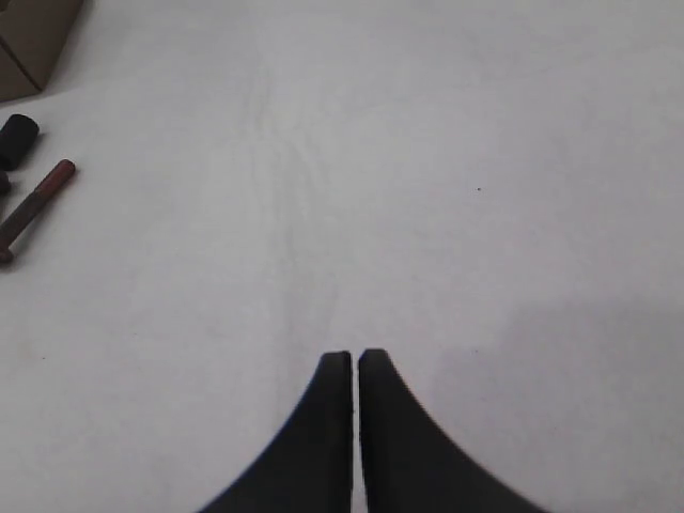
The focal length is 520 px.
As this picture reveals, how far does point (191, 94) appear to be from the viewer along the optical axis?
0.348 m

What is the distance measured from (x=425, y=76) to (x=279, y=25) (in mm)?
131

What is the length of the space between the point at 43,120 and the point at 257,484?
366mm

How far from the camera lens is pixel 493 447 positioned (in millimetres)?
185

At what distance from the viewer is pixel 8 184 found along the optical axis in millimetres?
318

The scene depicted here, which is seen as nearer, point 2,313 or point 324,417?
point 324,417

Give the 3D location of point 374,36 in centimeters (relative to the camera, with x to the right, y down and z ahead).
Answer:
(1.7, -13.0, 34.8)

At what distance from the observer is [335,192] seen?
271 mm

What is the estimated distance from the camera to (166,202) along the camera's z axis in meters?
0.291

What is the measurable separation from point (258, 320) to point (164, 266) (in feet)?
0.208

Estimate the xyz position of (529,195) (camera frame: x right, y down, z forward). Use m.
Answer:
(0.084, -0.019, 0.246)

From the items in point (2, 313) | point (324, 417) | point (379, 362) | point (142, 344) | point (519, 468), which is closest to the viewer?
point (324, 417)

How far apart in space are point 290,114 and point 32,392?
19.4cm

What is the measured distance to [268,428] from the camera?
0.670 feet

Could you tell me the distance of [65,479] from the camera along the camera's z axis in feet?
0.679

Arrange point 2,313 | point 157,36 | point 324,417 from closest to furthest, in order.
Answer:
point 324,417
point 2,313
point 157,36

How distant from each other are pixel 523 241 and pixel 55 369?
21.6 cm

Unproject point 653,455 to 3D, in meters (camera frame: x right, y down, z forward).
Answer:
(0.100, 0.072, 0.173)

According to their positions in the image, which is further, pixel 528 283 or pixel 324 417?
pixel 528 283

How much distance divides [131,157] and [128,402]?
0.157 m

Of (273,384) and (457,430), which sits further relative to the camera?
(273,384)

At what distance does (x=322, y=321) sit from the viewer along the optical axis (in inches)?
8.95

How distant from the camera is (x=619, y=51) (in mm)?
293
